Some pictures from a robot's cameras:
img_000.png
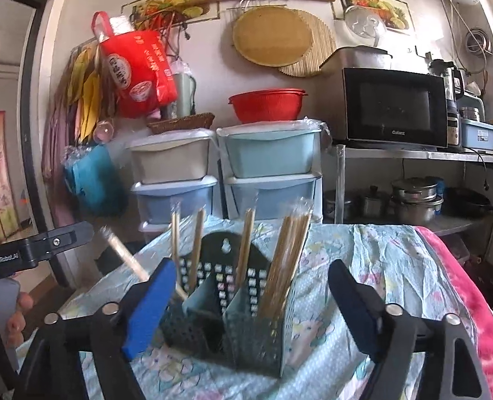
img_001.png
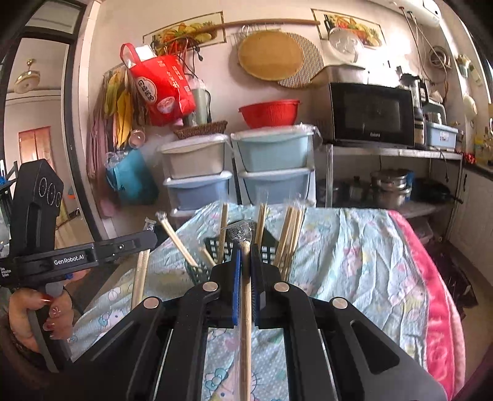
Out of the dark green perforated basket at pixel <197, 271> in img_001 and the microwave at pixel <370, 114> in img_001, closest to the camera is the dark green perforated basket.
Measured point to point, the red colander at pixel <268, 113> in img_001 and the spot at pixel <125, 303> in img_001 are 31.8 inches apart.
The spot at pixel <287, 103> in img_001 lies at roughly 27.4 inches from the camera.
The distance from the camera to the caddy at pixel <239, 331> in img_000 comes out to 8.3 inches.
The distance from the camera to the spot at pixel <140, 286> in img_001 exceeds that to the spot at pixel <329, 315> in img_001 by 3.6 inches.
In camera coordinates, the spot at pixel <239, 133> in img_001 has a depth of 28.9 inches.
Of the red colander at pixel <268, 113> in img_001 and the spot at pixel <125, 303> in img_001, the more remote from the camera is the red colander at pixel <268, 113> in img_001.
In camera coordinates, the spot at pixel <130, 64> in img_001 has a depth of 24.3 inches.
